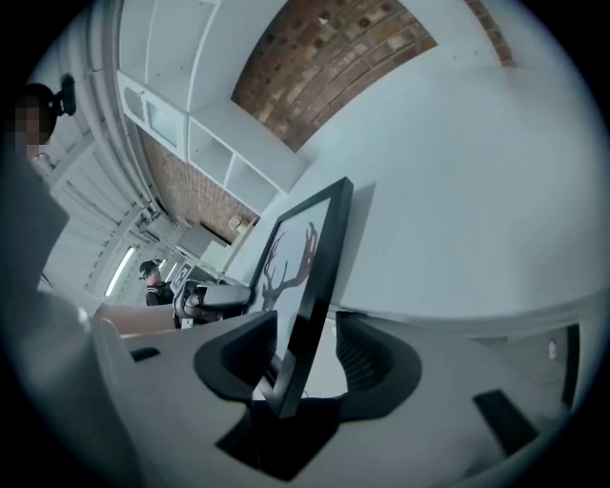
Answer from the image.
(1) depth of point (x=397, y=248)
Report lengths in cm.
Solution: 9.5 cm
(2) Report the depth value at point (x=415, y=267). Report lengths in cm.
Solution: 7.9 cm
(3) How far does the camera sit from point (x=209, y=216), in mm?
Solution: 1943 mm
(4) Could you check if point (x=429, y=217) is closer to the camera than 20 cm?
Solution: yes
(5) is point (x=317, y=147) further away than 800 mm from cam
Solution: no
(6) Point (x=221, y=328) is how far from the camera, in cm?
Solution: 6.1 cm
